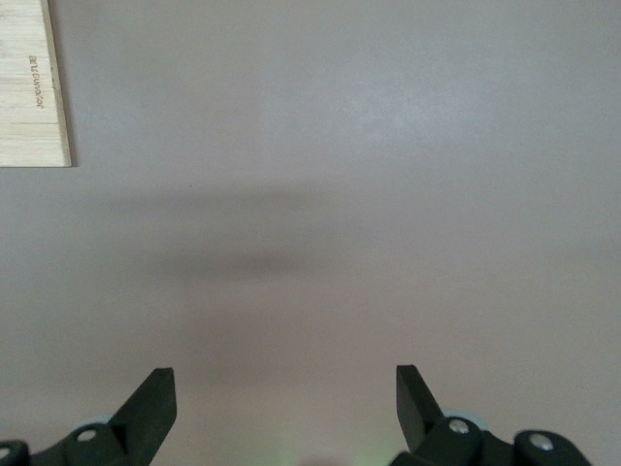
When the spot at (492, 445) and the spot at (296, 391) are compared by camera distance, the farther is the spot at (296, 391).
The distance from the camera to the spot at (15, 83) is 21.4 in.
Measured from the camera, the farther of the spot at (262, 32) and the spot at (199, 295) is the spot at (199, 295).
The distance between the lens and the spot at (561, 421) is 24.6 in.
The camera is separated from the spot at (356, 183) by 22.0 in.
